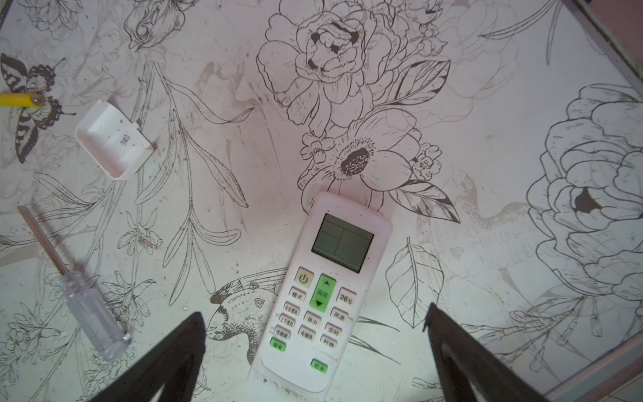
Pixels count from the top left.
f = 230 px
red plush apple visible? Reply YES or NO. NO
